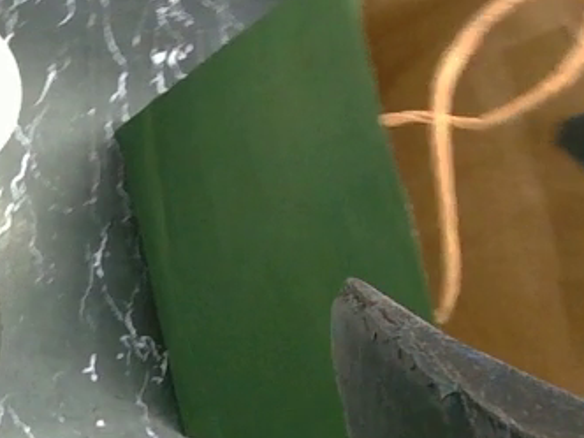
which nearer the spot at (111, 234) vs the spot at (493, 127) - The spot at (493, 127).
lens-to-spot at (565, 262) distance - 373 mm.
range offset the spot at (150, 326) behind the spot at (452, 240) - 82 mm.
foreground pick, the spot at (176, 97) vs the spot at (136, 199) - The spot at (176, 97).
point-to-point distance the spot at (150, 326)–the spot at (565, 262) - 252 mm.
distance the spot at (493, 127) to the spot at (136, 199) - 220 mm.
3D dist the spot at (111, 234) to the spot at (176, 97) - 122 mm.
